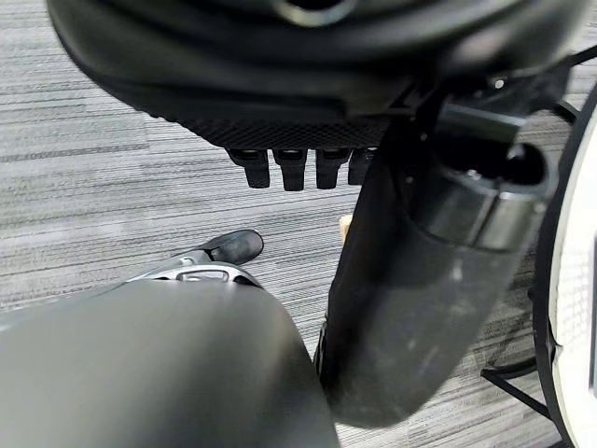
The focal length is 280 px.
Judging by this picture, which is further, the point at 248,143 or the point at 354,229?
the point at 248,143

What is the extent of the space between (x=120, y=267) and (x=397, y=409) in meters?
0.605

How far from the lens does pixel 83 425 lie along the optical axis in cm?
8.2

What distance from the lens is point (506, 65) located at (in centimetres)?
4.0

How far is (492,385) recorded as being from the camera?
2.563ft

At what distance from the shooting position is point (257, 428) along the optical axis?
0.068 metres

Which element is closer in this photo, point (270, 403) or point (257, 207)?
point (270, 403)

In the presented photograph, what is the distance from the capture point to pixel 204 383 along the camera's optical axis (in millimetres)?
78

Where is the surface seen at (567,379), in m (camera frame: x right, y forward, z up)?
(0.305, 0.334, -0.171)

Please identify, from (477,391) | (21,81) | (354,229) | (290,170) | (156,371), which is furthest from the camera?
(477,391)

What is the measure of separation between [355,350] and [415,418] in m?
0.834

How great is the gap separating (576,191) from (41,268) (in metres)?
0.816

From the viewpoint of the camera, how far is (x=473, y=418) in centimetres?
77.4

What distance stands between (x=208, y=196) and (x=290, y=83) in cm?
55.3

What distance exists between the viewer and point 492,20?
0.119 ft

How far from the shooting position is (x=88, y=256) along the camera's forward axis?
0.524 meters

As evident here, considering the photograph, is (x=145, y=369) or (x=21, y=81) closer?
(x=145, y=369)

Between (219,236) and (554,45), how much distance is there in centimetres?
57.2

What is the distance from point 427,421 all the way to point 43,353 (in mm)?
864

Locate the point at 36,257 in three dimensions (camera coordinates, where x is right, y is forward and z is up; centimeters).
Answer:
(-49.7, 50.6, -3.8)

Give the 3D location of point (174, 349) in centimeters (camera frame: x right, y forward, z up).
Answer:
(-5.9, 12.1, -4.9)

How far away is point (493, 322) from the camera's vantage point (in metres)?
0.762

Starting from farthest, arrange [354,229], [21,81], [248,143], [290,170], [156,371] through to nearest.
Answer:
[21,81] > [290,170] > [156,371] > [248,143] > [354,229]
